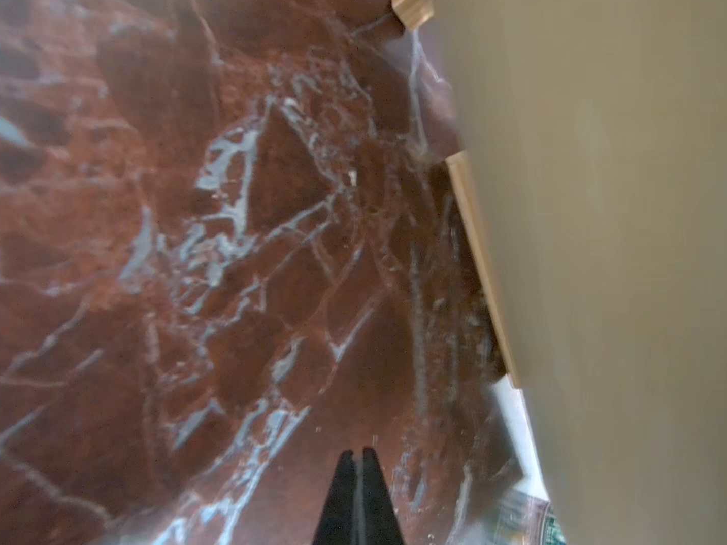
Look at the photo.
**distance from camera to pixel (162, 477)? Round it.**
About 9 centimetres

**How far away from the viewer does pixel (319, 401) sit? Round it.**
About 14 centimetres

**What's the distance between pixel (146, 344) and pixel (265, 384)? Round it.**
About 4 centimetres

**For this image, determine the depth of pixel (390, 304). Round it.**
About 18 centimetres

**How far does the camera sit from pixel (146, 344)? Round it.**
About 9 centimetres

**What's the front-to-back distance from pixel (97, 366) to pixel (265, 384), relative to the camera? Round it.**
About 4 centimetres

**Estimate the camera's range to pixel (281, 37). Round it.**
About 13 centimetres

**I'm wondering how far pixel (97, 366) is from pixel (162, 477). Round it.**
About 3 centimetres

